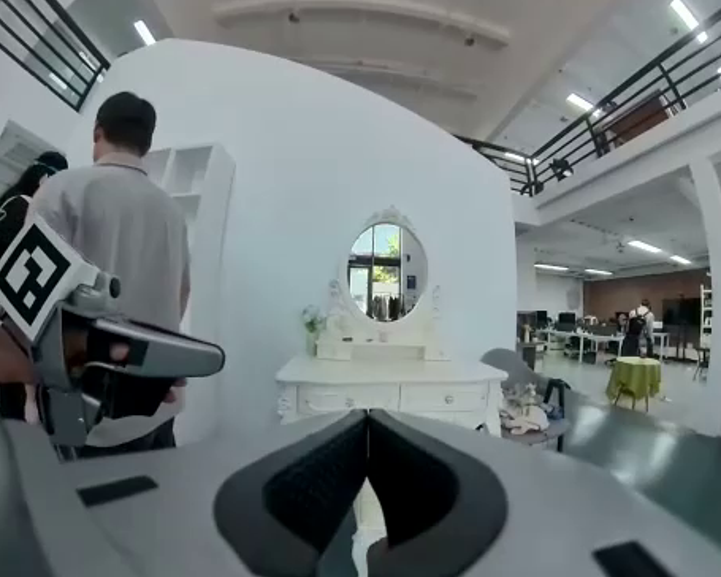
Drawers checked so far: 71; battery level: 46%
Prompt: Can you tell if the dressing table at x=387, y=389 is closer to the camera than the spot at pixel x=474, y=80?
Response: Yes.

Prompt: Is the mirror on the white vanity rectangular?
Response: No, it's oval.

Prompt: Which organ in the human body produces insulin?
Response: The pancreas.

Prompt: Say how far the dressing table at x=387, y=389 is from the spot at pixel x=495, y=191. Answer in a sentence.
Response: My estimate is 1.50 m.

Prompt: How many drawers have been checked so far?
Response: So far, 71 drawers have been checked.

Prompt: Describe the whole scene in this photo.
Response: A gripper is in the foreground of a bright, high-ceilinged indoor space, facing a white vanity with an ornate mirror against a white wall. People stand on the left near a white shelf unit, and on the right an open area holds desks, a small table with a green cloth and another person. Black railings run along the upper level.

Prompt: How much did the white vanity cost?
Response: Can't tell from the photo.

